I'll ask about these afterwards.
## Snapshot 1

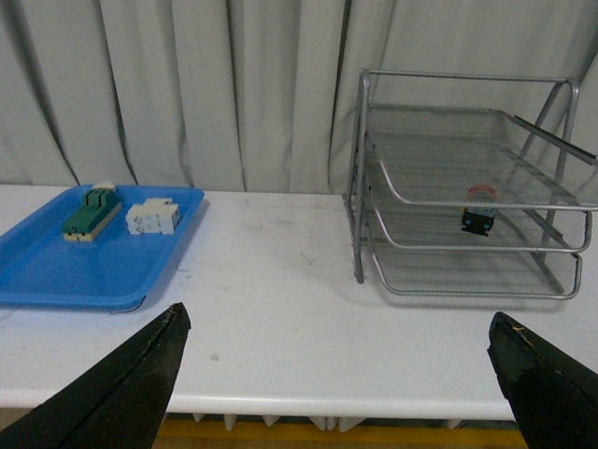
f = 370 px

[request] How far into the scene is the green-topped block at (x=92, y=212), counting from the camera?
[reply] 621mm
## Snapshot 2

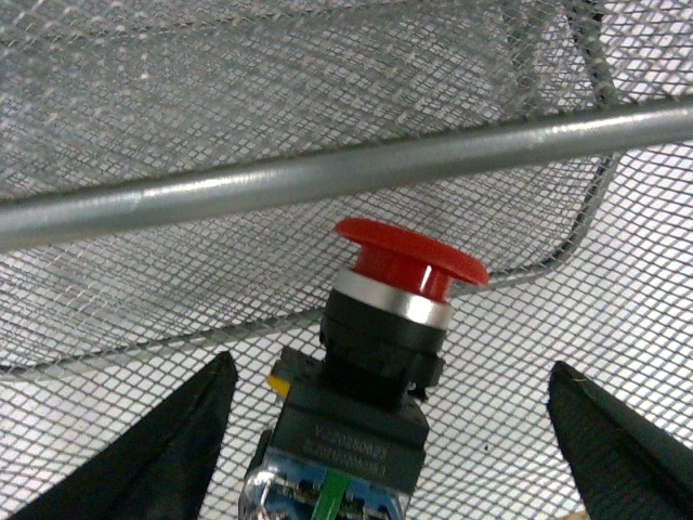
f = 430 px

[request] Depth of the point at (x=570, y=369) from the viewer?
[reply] 95mm
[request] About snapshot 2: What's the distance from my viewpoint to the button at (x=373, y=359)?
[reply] 91mm
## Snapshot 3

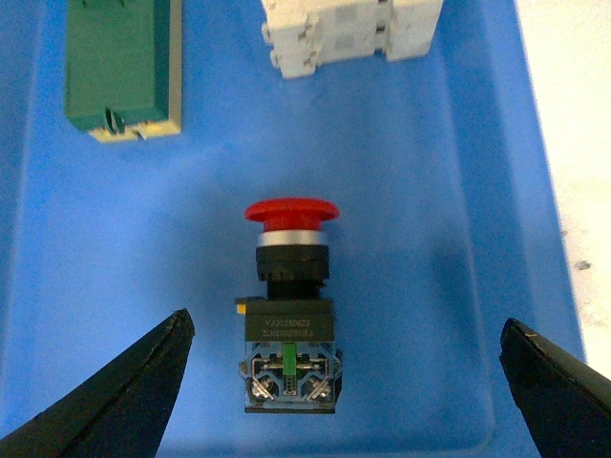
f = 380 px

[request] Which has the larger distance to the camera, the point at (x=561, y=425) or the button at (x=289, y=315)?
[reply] the button at (x=289, y=315)
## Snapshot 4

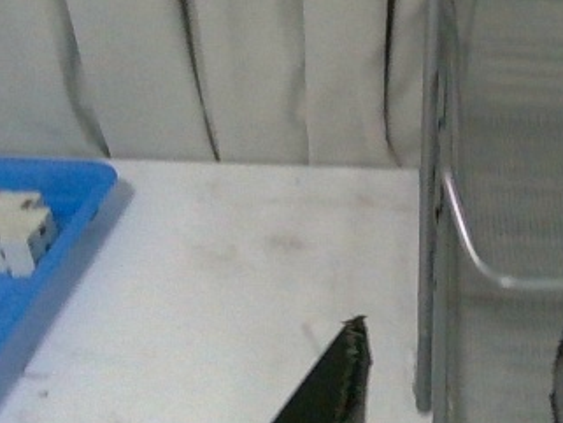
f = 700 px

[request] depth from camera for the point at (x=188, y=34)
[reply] 614mm
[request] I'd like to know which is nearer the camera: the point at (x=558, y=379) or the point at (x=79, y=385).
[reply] the point at (x=558, y=379)
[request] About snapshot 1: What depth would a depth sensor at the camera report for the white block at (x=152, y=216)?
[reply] 610mm
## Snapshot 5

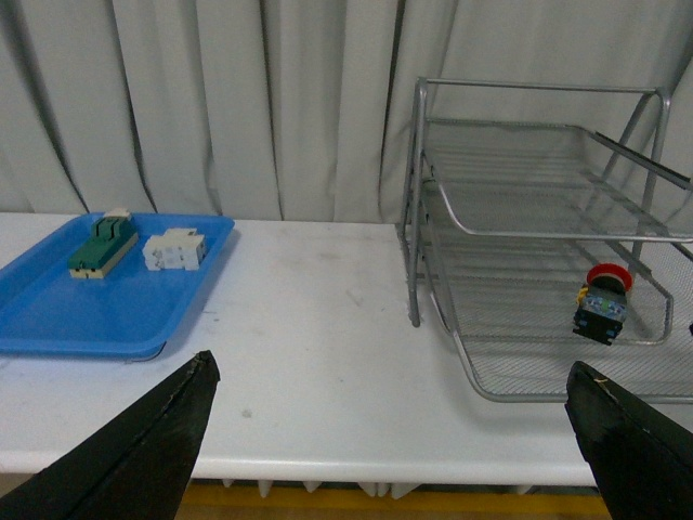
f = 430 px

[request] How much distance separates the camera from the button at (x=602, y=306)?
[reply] 372mm
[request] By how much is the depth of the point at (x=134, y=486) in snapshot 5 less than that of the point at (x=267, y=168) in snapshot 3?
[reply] 112mm
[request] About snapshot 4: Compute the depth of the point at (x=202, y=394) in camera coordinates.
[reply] 468mm
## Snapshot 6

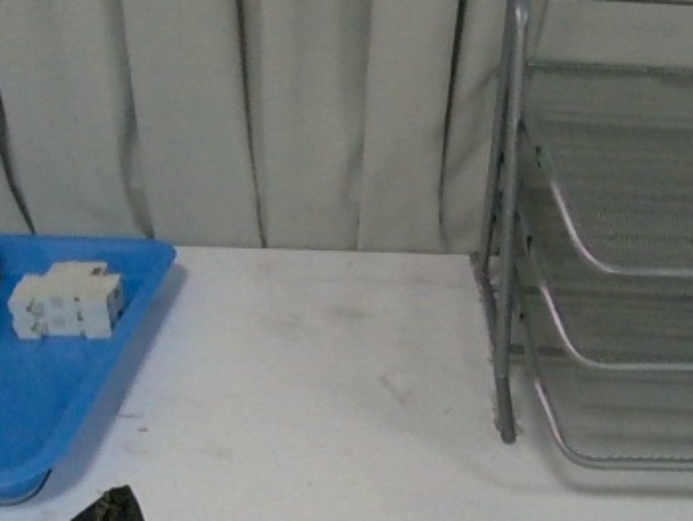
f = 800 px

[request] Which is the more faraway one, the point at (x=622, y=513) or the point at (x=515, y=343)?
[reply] the point at (x=515, y=343)
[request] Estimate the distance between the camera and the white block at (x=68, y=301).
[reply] 618mm
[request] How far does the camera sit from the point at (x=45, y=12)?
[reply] 676mm
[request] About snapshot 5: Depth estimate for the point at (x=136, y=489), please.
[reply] 70mm
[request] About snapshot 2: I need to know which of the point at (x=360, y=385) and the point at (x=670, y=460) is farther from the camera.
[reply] the point at (x=360, y=385)
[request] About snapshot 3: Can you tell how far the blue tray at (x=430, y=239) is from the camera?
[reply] 168mm
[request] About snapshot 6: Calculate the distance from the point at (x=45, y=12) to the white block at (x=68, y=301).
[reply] 242mm
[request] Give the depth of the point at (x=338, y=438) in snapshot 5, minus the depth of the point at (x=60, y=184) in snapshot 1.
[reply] -382mm
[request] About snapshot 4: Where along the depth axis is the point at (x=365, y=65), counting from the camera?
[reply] 586mm
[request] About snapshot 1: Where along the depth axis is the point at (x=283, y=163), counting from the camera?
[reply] 732mm
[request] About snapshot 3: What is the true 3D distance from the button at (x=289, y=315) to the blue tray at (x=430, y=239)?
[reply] 74mm
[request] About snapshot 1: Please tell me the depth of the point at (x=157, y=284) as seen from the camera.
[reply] 516mm
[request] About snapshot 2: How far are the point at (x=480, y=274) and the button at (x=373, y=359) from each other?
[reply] 31mm
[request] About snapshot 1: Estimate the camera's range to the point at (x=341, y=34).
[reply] 603mm
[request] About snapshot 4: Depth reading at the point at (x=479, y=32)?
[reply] 553mm
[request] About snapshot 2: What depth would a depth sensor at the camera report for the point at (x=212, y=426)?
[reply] 89mm
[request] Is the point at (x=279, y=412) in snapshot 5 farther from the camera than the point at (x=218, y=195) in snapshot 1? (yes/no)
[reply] no
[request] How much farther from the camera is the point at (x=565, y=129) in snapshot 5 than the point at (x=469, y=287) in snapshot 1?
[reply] 123mm
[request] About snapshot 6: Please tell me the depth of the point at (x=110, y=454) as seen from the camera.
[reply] 507mm
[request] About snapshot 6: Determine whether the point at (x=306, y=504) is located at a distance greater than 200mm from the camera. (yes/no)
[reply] yes
